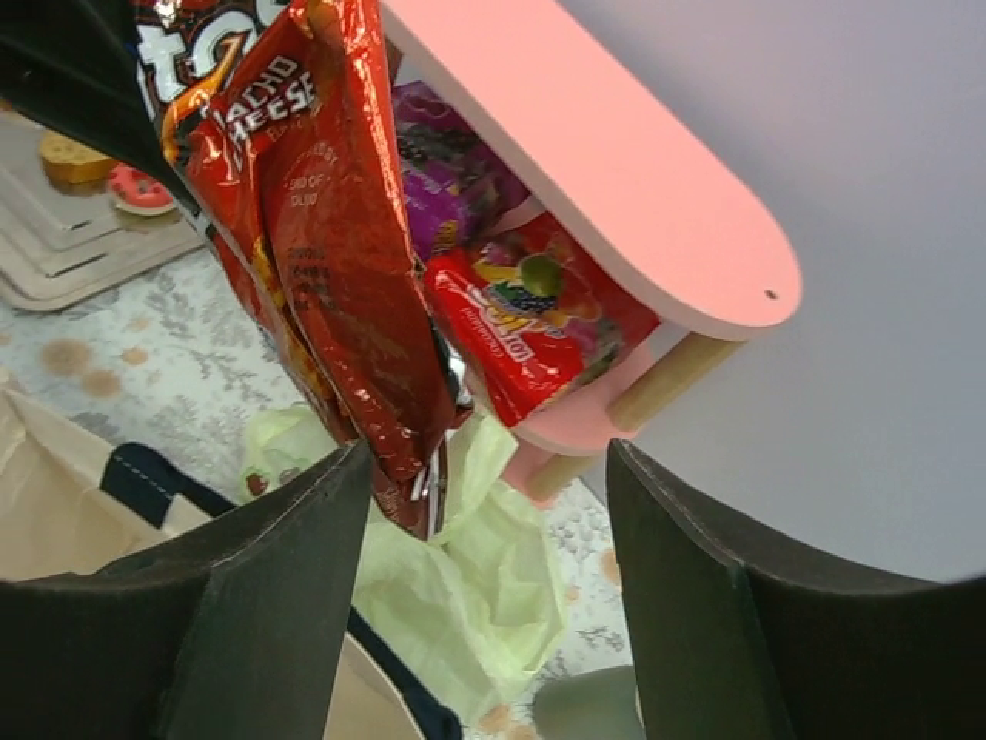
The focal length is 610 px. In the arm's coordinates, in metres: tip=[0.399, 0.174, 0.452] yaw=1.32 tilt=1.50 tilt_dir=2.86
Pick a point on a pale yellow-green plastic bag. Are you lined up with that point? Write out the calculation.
Pale yellow-green plastic bag: at (467, 602)
Where the gripper would land if lowered straight down: (292, 693)
Offset right in the picture ≈ 0.083 m
Offset up in the picture ≈ 0.036 m
Picture right, in the arm's axes = (cos(yaw), sin(yaw)) = (cos(1.32), sin(1.32)) = (0.248, 0.969)
Picture up, in the arm's axes = (-sin(yaw), cos(yaw)) = (-0.969, 0.248)
Move = offset right × picture right + offset up × picture up = 0.083 × (0.248, 0.969) + 0.036 × (-0.969, 0.248) = (-0.014, 0.089) m
Goal = tip + move = (0.399, 0.174) + (-0.014, 0.089) = (0.385, 0.263) m
Length of the move = √((-0.014)² + 0.089²) = 0.090 m
Lined up (within 0.02 m)? 0.090 ≥ 0.02, so no
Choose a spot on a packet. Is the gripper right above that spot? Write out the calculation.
Packet: at (539, 322)
Where the gripper would land if lowered straight down: (292, 693)
Offset right in the picture ≈ 0.101 m
Offset up in the picture ≈ 0.207 m
Picture right, in the arm's axes = (cos(yaw), sin(yaw)) = (cos(1.32), sin(1.32)) = (0.248, 0.969)
Picture up, in the arm's axes = (-sin(yaw), cos(yaw)) = (-0.969, 0.248)
Move = offset right × picture right + offset up × picture up = 0.101 × (0.248, 0.969) + 0.207 × (-0.969, 0.248) = (-0.176, 0.149) m
Goal = tip + move = (0.399, 0.174) + (-0.176, 0.149) = (0.223, 0.323) m
Length of the move = √((-0.176)² + 0.149²) = 0.231 m
Lined up (within 0.02 m)? 0.231 ≥ 0.02, so no
